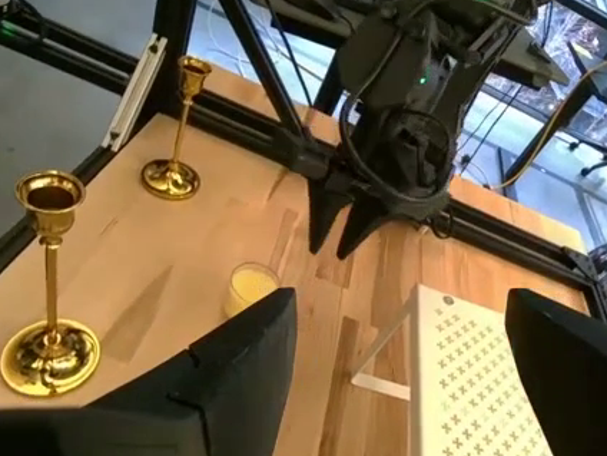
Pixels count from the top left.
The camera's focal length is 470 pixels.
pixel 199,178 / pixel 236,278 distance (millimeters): 180
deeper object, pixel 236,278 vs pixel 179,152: pixel 179,152
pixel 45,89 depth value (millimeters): 1959
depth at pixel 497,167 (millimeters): 2769
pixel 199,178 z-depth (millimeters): 605
